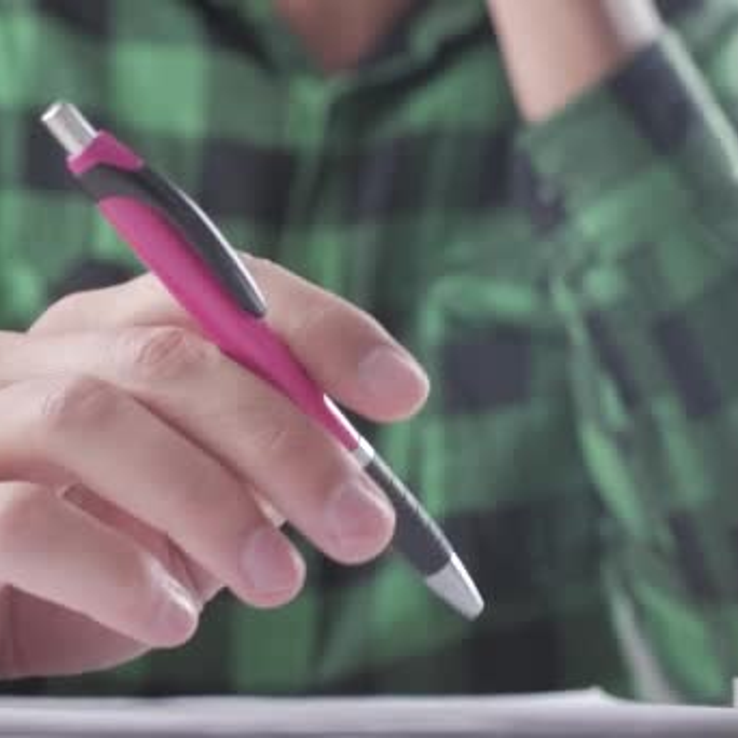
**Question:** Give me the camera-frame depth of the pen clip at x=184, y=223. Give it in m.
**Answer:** 0.473

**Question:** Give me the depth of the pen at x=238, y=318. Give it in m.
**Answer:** 0.482

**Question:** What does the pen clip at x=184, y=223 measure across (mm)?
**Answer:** 6

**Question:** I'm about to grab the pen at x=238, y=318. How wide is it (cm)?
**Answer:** 1.3

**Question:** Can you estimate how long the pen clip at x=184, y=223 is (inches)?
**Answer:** 1.7

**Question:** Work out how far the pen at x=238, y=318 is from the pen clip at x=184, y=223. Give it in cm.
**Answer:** 2.4

